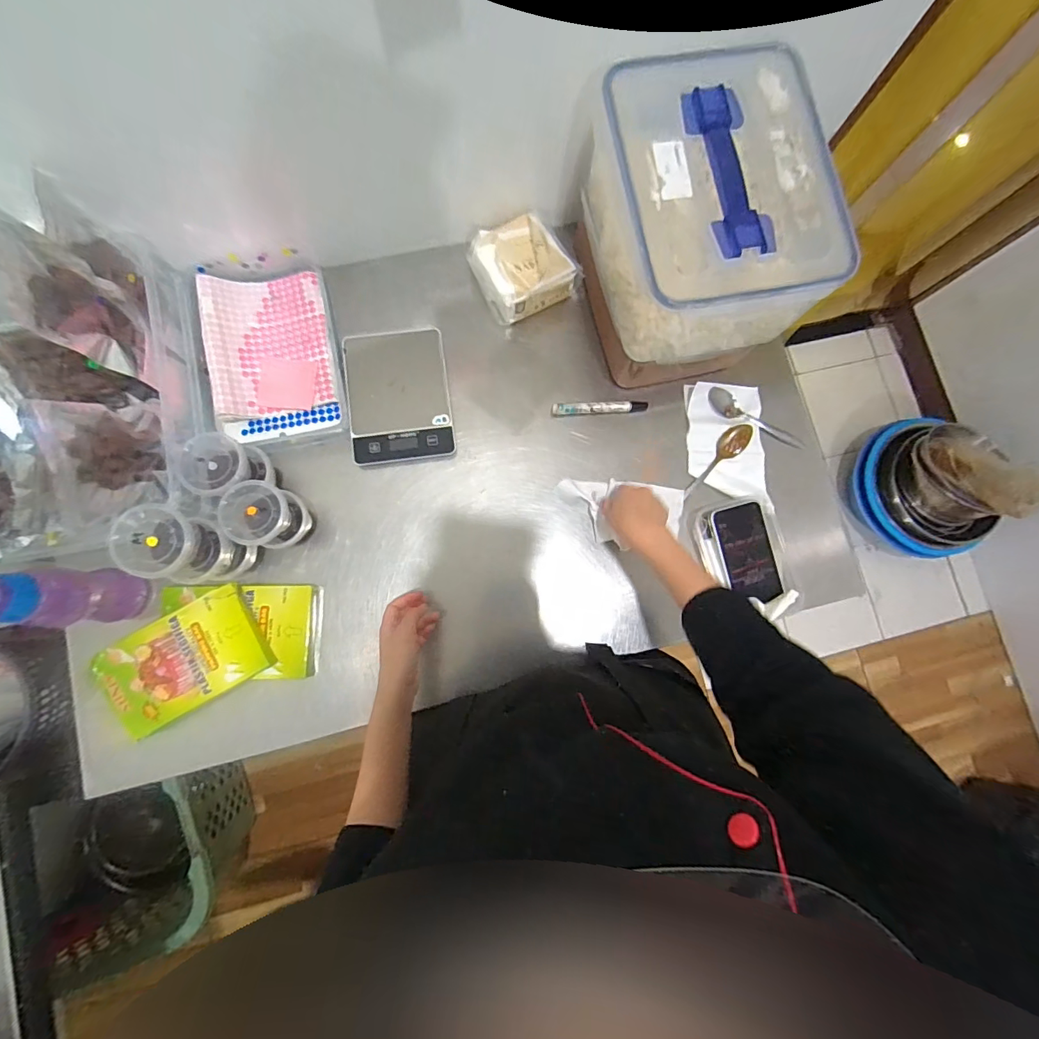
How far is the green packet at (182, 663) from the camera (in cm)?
58.9
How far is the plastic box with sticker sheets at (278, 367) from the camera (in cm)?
66.0
